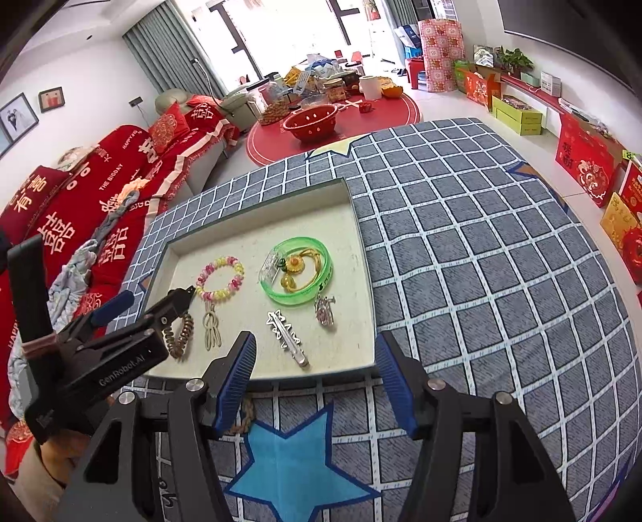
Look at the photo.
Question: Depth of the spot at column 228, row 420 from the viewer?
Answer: 7.0 centimetres from the camera.

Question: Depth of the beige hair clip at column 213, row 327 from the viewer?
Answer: 24.9 centimetres from the camera.

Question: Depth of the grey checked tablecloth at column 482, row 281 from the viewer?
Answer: 18.1 centimetres from the camera.

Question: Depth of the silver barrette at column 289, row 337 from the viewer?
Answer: 20.7 centimetres from the camera.

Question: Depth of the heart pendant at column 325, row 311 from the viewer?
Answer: 20.8 centimetres from the camera.

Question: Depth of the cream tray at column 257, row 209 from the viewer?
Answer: 30.2 centimetres from the camera.

